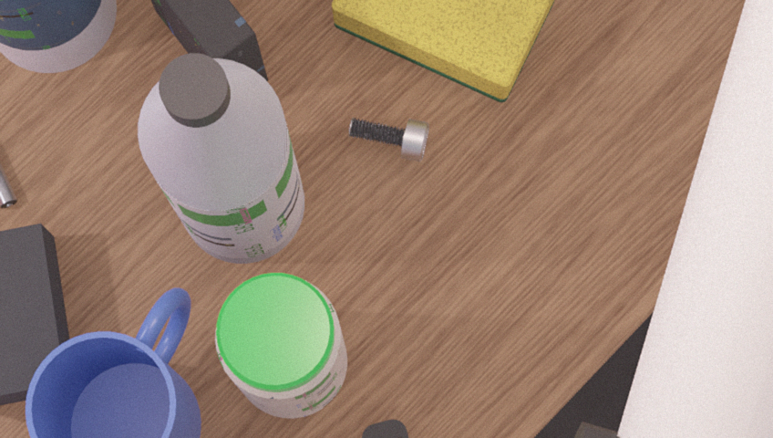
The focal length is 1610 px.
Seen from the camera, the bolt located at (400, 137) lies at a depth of 0.902 m.
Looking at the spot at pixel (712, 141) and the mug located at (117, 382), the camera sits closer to the spot at pixel (712, 141).
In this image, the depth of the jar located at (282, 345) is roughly 0.771 m.
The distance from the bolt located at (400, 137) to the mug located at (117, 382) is 0.208 m.
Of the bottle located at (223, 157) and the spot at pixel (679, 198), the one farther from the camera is the spot at pixel (679, 198).
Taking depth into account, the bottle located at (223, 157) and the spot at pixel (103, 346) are 0.146 m apart.
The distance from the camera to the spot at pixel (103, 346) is 0.819 m.
